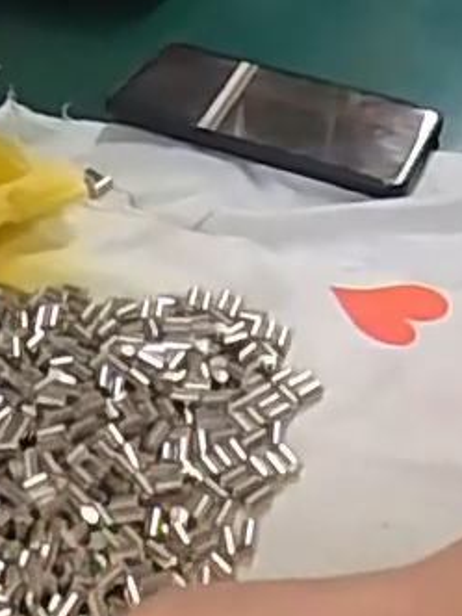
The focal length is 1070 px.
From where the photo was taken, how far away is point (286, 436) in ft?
1.32

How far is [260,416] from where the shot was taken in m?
0.41

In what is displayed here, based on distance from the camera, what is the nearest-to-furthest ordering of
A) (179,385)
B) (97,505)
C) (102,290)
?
(97,505) → (179,385) → (102,290)

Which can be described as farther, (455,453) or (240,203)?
(240,203)

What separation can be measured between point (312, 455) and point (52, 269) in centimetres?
15.0

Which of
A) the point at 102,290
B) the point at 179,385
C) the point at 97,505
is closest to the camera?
the point at 97,505

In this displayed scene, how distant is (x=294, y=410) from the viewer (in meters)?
0.41

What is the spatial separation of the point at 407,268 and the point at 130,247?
0.12 m

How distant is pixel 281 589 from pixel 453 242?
26.5cm

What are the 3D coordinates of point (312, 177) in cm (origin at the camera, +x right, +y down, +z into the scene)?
(4.0, -6.4, 52.3)

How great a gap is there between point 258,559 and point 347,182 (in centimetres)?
21.3

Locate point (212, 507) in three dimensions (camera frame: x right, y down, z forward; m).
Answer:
(-0.007, 0.067, 0.378)

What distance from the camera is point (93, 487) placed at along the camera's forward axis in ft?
1.24

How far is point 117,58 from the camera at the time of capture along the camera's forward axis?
68.9 centimetres

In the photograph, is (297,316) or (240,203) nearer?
(297,316)

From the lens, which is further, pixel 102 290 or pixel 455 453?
pixel 102 290

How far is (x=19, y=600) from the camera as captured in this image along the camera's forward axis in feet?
1.10

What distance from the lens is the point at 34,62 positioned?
0.69 metres

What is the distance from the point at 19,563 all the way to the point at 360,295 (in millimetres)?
189

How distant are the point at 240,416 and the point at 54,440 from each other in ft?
0.23

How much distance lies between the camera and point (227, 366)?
1.391 feet

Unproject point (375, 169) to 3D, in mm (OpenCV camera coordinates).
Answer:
(70, -67, 519)

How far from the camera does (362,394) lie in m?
0.42
